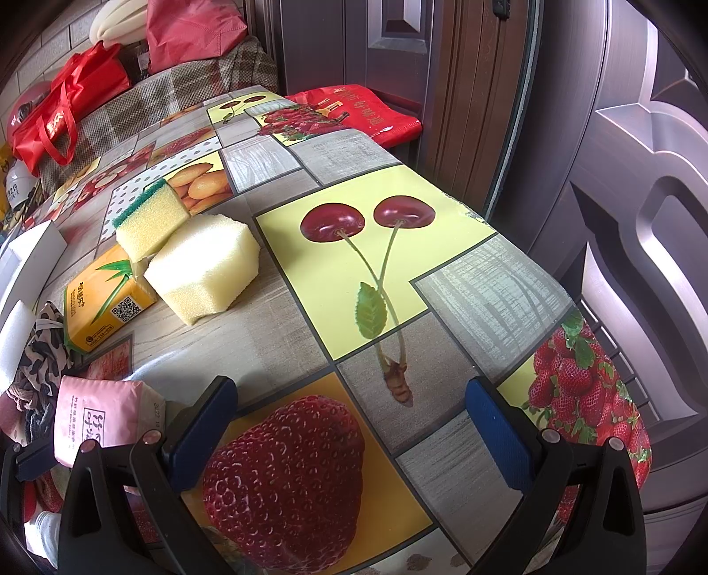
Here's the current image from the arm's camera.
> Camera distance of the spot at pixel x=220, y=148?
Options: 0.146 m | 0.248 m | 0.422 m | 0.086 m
0.248 m
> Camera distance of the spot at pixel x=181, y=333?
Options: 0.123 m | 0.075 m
0.123 m
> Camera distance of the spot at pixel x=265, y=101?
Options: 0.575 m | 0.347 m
0.347 m
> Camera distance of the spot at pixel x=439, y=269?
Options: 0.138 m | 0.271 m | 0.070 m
0.138 m
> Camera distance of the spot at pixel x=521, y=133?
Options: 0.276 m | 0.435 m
0.276 m
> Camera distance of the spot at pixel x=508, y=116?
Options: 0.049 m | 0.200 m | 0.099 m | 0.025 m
0.200 m
